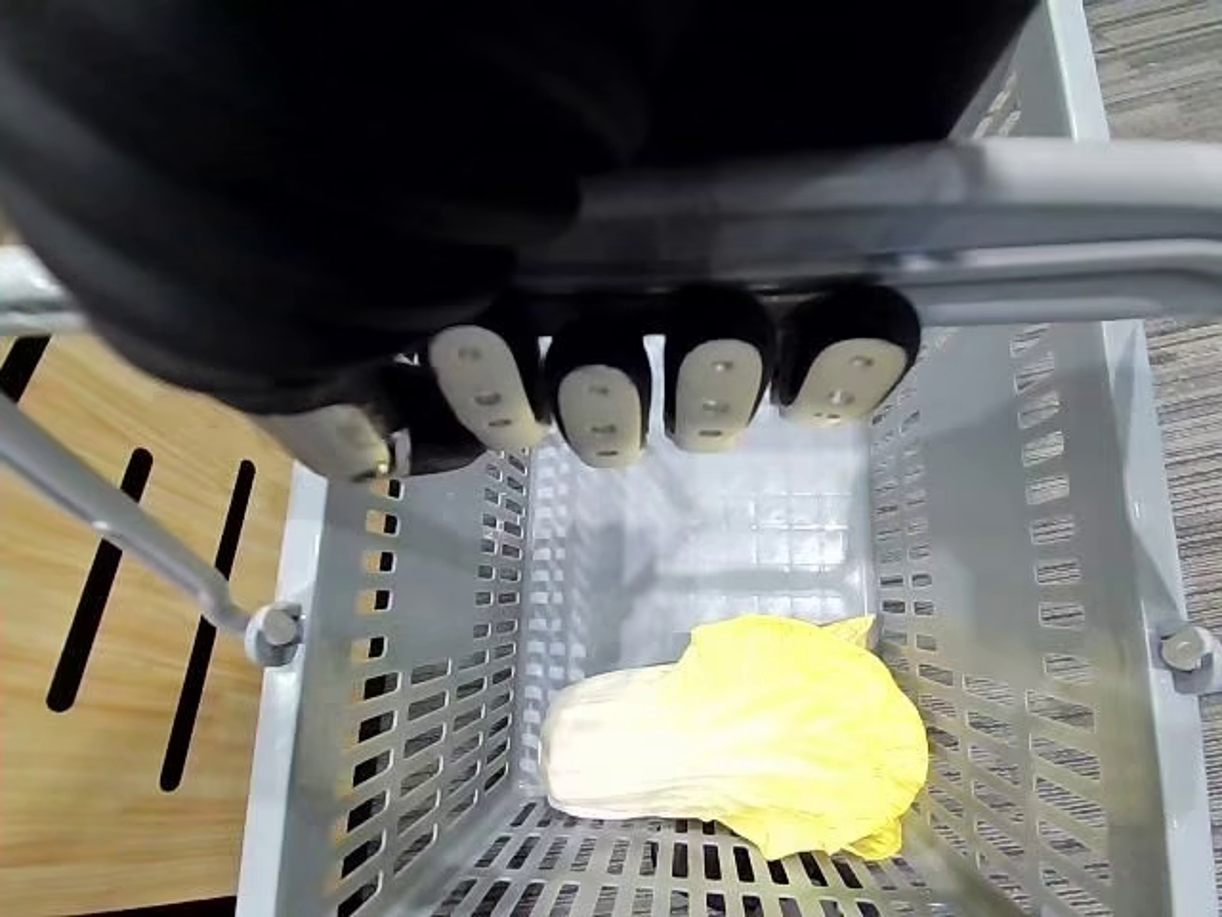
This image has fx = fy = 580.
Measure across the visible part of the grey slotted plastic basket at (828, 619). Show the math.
Actual span ≈ 24.1 cm
Edge pixels: (306, 619), (1180, 619)
Apparent span = 1180 − 306 = 874 px
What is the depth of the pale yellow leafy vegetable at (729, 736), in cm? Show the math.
Actual span ≈ 18.6 cm
Edge pixels: (543, 733), (925, 740)
Apparent span = √((925 − 543)² + (740 − 733)²) = 382 px
Depth = focal length × actual span ÷ apparent span = 580 × 18.6 ÷ 382 = 28.2 cm
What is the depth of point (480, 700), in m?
0.30
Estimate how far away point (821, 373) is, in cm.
8.4
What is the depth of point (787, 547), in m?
0.35
